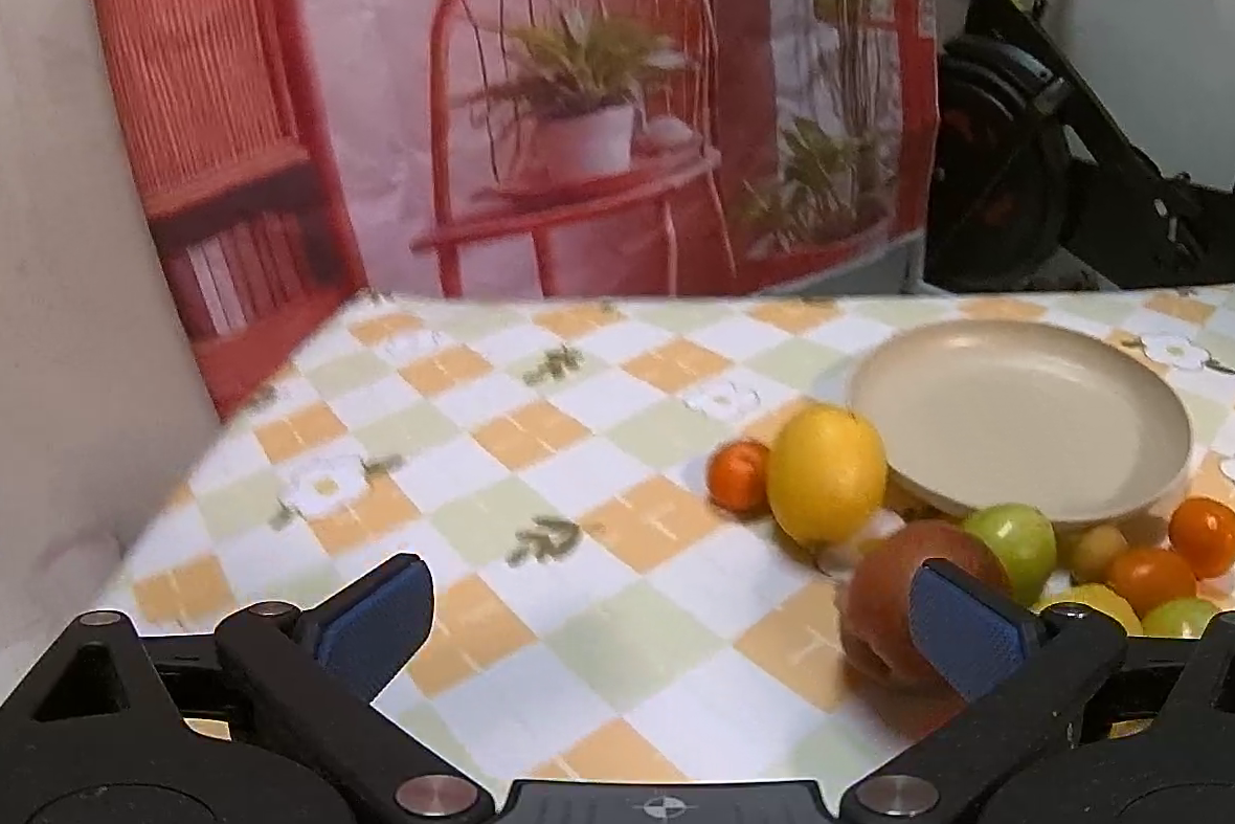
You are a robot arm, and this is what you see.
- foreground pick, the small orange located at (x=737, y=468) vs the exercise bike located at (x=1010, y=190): small orange
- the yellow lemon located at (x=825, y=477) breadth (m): 0.053
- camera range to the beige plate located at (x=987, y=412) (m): 0.420
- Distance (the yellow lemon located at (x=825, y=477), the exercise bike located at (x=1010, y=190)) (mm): 1224
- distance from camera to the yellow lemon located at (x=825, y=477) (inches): 13.1
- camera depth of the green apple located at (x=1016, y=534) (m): 0.286
